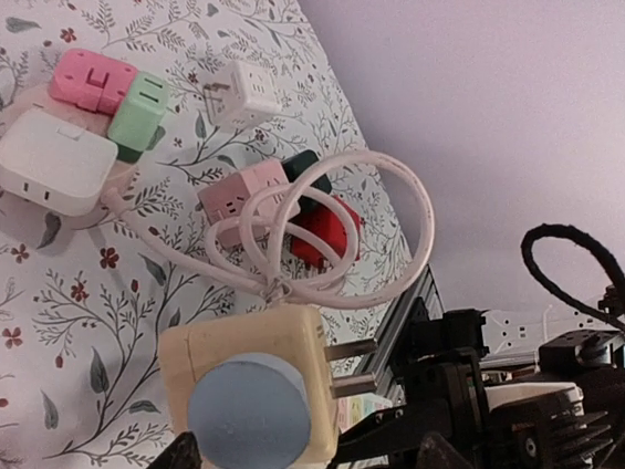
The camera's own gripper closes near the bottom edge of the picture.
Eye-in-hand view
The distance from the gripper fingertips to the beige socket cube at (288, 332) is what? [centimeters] roughly 4.0 cm
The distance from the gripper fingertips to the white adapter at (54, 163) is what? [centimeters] roughly 19.0 cm
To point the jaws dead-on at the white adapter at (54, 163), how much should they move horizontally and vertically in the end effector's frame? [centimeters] 13.9 cm to the left, then 6.4 cm up
